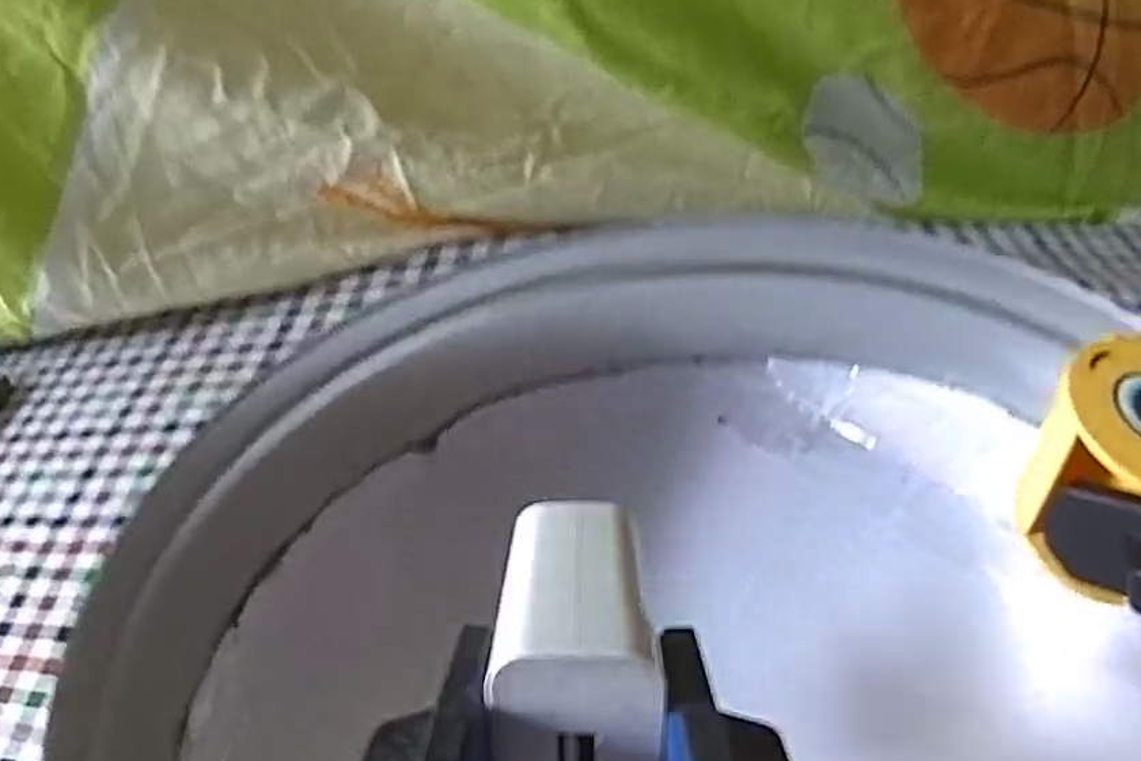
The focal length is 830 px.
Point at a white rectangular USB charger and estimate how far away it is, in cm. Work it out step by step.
Location: (576, 686)
Edges: (480, 683), (663, 683)
Span in the image = 663 - 480 = 183 px
Actual span: about 2.2 cm
Distance = focal length * actual span / span in the image = 830 * 2.2 / 183 = 10.0 cm
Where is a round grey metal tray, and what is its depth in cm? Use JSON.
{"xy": [329, 387], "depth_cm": 21.2}
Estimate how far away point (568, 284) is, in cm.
23.7
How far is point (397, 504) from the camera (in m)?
0.225
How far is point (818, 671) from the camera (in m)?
0.185
